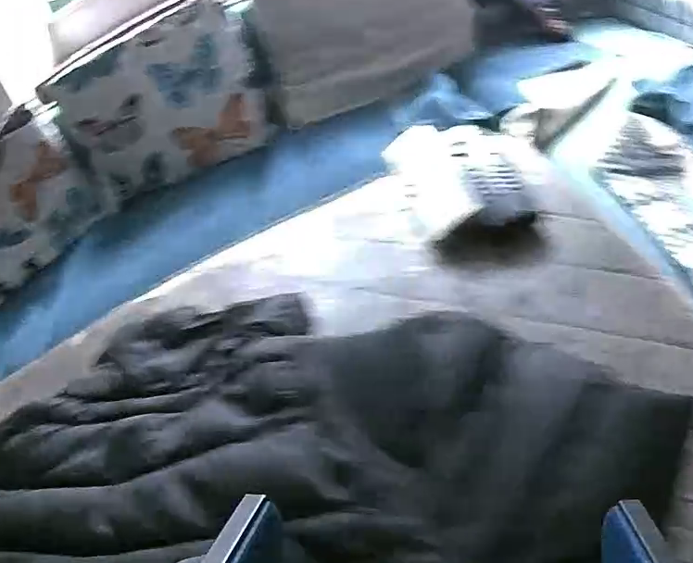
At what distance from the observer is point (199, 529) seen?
209 millimetres

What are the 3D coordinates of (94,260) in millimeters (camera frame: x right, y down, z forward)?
(-690, -72, 1448)

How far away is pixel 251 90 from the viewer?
1.526 metres

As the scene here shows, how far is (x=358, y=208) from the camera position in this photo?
469mm

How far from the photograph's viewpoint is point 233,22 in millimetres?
1497

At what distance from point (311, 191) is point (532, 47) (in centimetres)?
77.3

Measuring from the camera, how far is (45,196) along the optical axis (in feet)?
5.159

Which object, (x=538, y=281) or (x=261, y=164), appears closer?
(x=538, y=281)

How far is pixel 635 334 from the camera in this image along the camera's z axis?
0.899 ft

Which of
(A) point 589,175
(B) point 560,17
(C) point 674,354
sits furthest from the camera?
(B) point 560,17

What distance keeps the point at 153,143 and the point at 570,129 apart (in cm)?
112.7

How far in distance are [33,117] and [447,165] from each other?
159.8 centimetres

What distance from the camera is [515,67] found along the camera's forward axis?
1370 mm

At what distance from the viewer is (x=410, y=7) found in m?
1.492

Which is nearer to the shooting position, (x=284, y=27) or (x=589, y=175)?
(x=589, y=175)

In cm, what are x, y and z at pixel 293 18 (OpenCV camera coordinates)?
(-17.2, -74.1, 149.0)

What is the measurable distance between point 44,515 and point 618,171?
855 mm

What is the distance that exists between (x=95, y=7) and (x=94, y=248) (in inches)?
54.50

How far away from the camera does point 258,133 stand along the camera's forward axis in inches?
61.25

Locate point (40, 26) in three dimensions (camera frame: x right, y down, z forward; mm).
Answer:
(-1414, -1172, 2122)

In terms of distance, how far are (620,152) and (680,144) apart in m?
0.105

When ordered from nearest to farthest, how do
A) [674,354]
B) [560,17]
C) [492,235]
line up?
[674,354] < [492,235] < [560,17]

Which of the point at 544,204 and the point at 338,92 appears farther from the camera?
the point at 338,92
